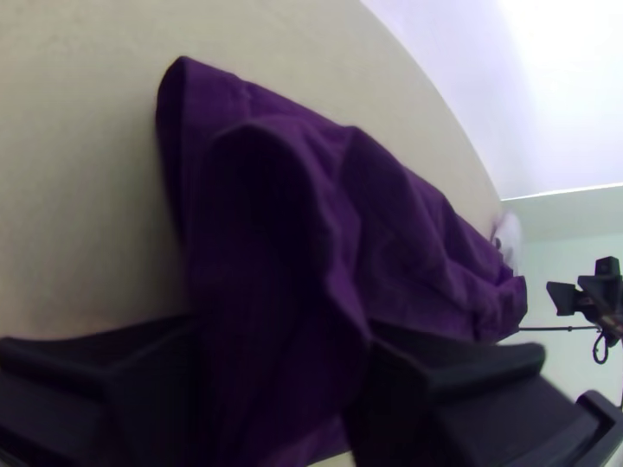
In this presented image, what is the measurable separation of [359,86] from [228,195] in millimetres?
176

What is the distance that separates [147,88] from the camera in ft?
0.316

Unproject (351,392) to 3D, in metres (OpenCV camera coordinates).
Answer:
(0.013, 0.047, 0.080)

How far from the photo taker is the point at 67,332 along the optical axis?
0.069 meters

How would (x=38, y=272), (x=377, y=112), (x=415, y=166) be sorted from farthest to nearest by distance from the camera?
(x=415, y=166), (x=377, y=112), (x=38, y=272)

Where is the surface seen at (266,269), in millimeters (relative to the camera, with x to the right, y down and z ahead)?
(-13, 11, 88)

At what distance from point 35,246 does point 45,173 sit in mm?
25

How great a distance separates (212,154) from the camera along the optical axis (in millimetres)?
85

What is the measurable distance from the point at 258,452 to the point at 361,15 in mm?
350

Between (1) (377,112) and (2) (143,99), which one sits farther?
(1) (377,112)

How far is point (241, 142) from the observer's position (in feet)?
0.278

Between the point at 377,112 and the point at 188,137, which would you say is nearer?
the point at 188,137

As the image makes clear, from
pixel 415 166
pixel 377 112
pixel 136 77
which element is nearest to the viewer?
pixel 136 77

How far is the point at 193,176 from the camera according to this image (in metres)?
0.091

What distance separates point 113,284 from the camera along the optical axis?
8.4 cm

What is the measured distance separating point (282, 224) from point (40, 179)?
83 mm

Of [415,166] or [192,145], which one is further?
[415,166]

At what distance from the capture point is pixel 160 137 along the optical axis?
9.8cm

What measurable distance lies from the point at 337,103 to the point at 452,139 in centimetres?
29.5

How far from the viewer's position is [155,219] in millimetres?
97

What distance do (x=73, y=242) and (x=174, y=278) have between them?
0.040 m

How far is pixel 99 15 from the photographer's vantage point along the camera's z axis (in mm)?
77

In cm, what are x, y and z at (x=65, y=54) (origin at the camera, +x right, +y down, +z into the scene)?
(-9.0, -7.1, 6.9)
